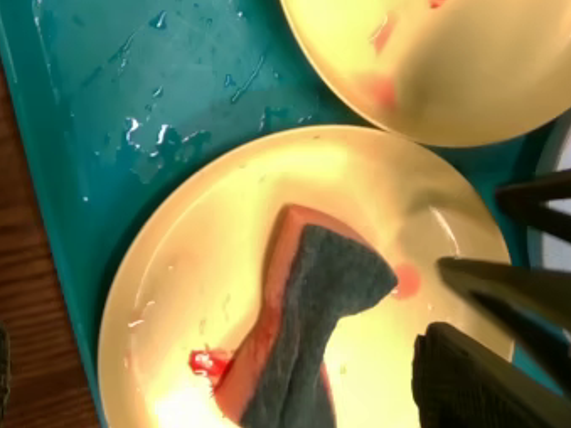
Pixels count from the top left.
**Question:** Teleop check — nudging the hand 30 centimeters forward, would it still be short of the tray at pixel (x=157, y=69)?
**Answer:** no

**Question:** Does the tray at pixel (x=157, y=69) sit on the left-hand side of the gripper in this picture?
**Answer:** yes

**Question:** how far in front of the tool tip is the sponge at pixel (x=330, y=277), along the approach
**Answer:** approximately 0.10 meters

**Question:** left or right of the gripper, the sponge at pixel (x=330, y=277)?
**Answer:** right

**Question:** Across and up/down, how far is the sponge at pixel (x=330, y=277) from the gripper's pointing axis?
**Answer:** right: 0.05 meters and down: 0.07 meters

